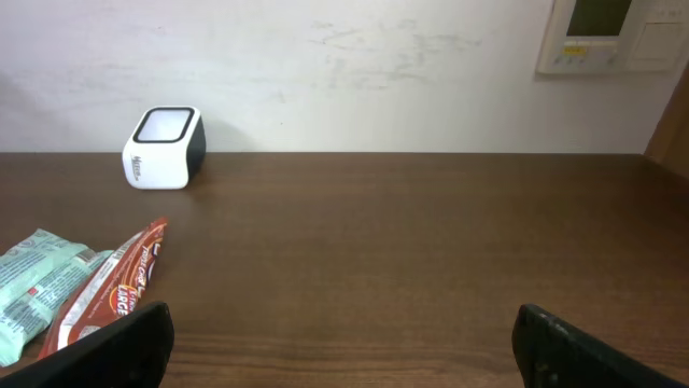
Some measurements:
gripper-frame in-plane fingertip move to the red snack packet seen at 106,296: left by 0.205 m / down by 0.135 m
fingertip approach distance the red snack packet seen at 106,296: 0.162 m
